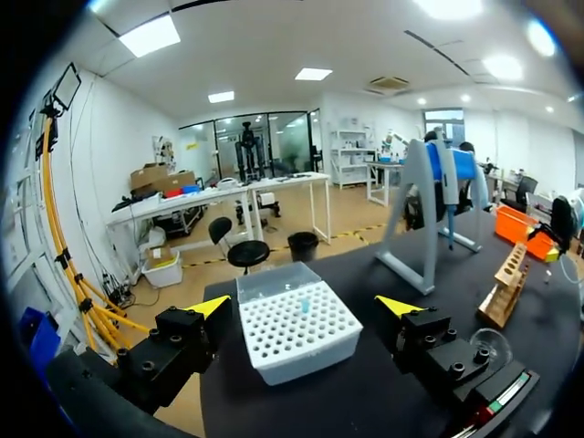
The z-distance from the camera to the surface at x=342, y=206 is 10.8 feet.
The distance from the camera to the tip box at x=292, y=333 is 0.6 feet.
The surface at x=243, y=198 and the tip box at x=292, y=333 sit about 5.1 feet from each other.
The distance between the lens and the surface at x=182, y=288 is 4.9 feet.
From the look of it, the surface at x=243, y=198 is 5.3 feet from the camera.
Relative to the camera, the surface at x=271, y=93 sits at a depth of 13.1 feet.
